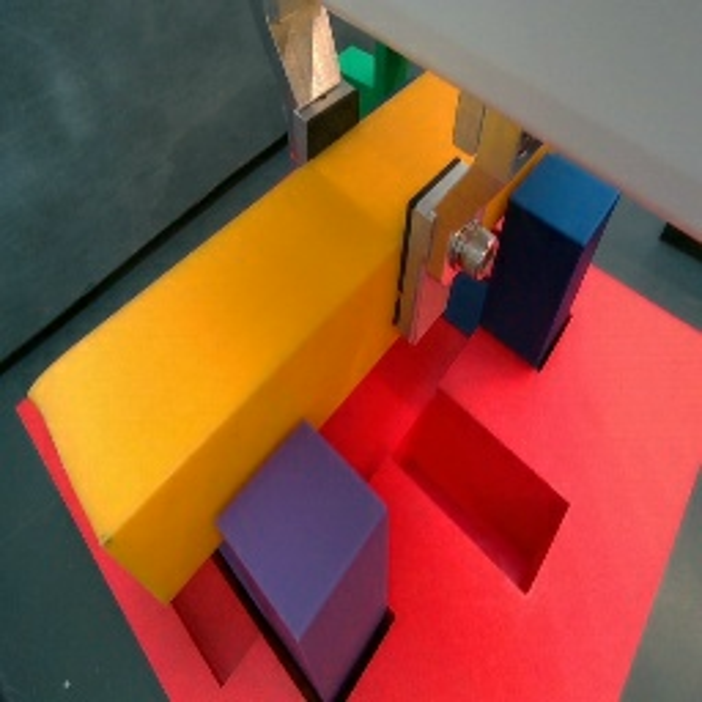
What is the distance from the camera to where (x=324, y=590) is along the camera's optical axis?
0.09 metres

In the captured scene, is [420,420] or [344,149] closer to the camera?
[344,149]

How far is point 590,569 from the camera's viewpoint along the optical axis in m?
0.15

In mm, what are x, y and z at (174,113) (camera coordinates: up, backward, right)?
(135, -319, -126)

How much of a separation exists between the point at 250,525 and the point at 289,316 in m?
0.04

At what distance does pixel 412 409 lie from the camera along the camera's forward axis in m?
0.20

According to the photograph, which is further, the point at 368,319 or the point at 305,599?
the point at 368,319

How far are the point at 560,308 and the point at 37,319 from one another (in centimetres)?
30.3

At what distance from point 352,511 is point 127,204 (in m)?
0.28

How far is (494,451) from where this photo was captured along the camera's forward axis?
179mm

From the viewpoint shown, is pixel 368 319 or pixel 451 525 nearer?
pixel 368 319

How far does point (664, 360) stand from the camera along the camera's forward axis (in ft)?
0.62

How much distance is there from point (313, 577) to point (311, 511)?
0.45 inches

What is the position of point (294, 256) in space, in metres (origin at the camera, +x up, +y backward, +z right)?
(0.019, -0.111, -0.012)

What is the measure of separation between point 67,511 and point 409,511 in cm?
18.3

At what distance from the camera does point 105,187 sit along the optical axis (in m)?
0.30

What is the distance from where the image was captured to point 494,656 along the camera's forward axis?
0.14m

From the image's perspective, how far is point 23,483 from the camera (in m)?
0.23

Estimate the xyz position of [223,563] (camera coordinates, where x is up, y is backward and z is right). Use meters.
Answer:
(-0.063, -0.170, -0.047)

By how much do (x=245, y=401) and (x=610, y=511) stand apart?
144mm

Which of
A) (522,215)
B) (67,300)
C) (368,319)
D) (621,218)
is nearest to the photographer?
(368,319)

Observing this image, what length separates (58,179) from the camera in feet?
0.93

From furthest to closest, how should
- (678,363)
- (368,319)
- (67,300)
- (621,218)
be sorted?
1. (621,218)
2. (67,300)
3. (678,363)
4. (368,319)
